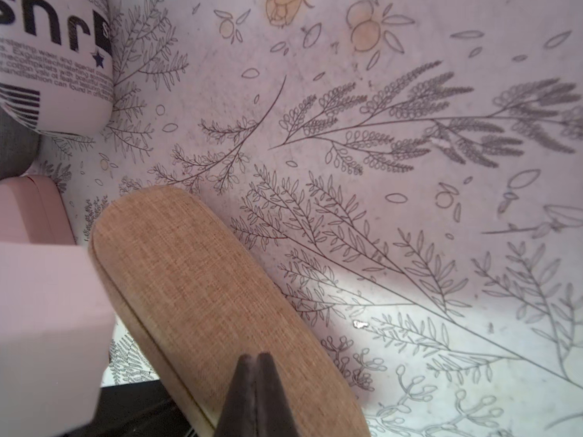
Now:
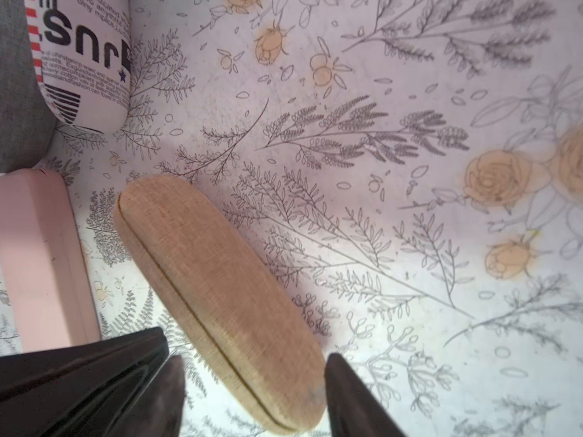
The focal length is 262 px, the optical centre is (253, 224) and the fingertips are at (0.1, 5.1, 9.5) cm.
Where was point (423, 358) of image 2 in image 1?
out of view
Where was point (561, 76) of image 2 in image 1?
out of view
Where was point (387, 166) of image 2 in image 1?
[467, 170]
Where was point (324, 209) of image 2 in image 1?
[366, 230]
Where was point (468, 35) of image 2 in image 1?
out of view
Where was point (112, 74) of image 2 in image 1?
[83, 59]
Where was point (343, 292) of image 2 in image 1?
[391, 340]
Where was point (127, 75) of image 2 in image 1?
[106, 58]
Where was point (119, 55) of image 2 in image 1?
[91, 31]
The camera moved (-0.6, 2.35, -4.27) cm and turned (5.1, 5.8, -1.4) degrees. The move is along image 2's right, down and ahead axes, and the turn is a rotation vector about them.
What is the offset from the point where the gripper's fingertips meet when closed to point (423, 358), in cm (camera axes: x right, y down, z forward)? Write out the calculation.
In image 1: out of view, so can't triangulate
Estimated depth ≈ 15.6 cm
Right of the camera ≈ 10.2 cm
Down from the camera ≈ 7.5 cm
From the fingertips = (right, down, depth) - fingertips = (10.2, 7.5, 15.6) - (0.1, 5.1, 9.5) = (10.1, 2.4, 6.1) cm
Between the fingers? no
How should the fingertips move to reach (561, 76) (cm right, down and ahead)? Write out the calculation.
In image 1: out of view, so can't triangulate
Estimated depth ≈ 12.4 cm
Right of the camera ≈ 14.7 cm
Down from the camera ≈ -6.5 cm
From the fingertips = (right, down, depth) - fingertips = (14.7, -6.5, 12.4) - (0.1, 5.1, 9.5) = (14.6, -11.6, 2.9) cm
Between the fingers? no
